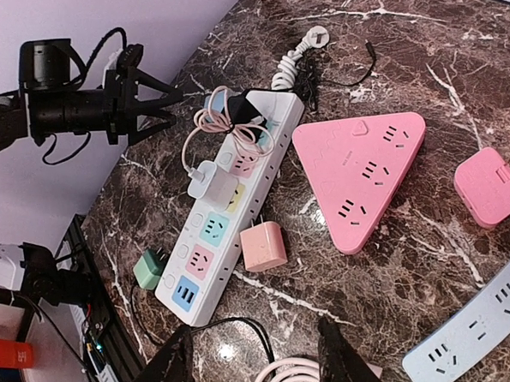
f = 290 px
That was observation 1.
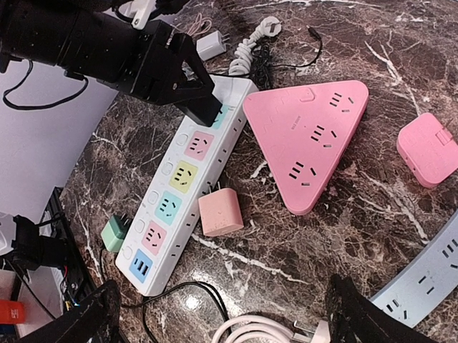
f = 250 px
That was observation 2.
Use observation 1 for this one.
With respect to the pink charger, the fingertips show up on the left side of the frame.
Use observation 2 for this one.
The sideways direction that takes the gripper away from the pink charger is left.
